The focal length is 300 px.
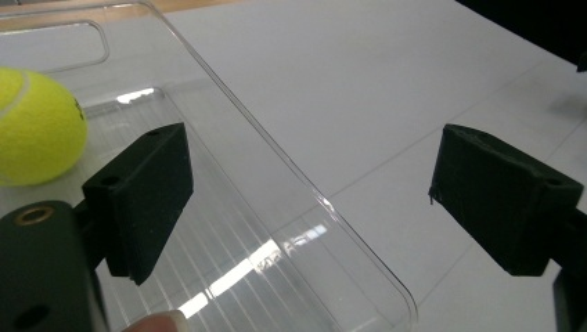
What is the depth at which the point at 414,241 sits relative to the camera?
21.9 centimetres

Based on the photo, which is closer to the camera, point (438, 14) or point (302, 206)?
point (302, 206)

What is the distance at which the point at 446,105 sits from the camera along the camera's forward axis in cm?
34.5

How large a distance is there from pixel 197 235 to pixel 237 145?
0.273ft

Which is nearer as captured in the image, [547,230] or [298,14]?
[547,230]

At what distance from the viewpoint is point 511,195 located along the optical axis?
0.233 ft

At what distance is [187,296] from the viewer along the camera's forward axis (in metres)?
0.164

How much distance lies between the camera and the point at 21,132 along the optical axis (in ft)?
0.493

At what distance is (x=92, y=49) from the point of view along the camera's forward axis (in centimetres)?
28.8

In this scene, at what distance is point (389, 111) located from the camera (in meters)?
0.317

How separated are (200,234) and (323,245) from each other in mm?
80

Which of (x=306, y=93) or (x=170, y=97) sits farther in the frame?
(x=306, y=93)

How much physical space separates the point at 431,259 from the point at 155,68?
0.946ft

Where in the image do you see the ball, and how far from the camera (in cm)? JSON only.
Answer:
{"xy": [33, 127], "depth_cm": 15.4}

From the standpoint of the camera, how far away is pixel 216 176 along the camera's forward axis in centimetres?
22.0

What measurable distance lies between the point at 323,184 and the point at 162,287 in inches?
5.11

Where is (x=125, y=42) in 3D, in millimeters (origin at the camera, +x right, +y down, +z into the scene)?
(-165, -122, 293)

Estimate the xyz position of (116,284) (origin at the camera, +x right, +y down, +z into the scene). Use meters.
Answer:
(-0.095, 0.064, 0.161)
